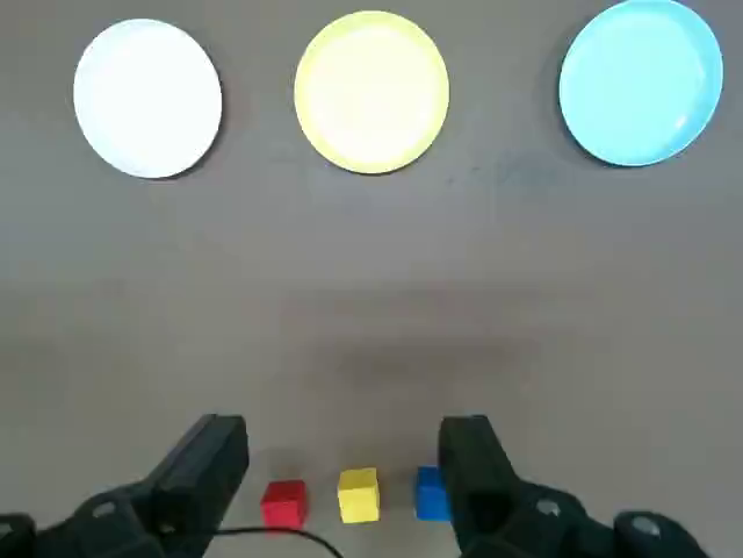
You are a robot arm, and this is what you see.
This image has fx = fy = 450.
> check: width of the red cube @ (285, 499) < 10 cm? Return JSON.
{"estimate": true}
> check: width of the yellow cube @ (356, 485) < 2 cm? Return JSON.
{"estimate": false}
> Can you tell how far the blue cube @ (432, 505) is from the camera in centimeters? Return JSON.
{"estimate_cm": 58.1}
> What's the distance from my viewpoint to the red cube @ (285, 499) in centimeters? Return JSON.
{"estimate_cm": 59.3}
